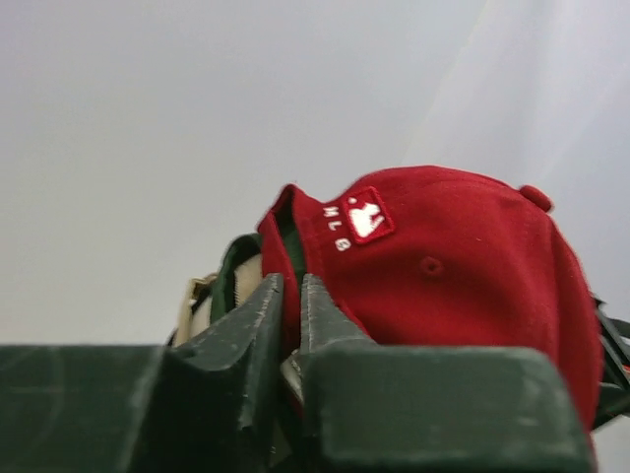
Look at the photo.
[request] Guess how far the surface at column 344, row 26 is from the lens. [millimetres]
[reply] 453 mm
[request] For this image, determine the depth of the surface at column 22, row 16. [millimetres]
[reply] 247 mm
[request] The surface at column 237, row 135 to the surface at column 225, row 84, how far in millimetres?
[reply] 62 mm
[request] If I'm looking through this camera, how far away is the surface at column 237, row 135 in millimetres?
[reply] 435 mm
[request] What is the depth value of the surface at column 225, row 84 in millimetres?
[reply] 387 mm
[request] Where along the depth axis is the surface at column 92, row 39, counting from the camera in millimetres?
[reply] 283 mm
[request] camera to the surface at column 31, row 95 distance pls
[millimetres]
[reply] 278 mm
